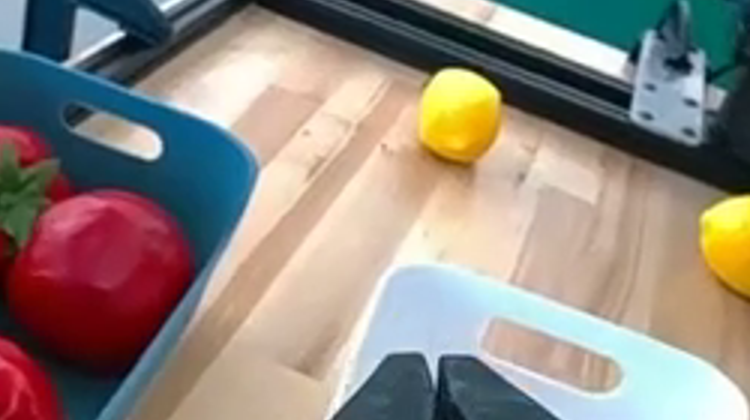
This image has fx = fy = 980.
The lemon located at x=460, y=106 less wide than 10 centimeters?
yes

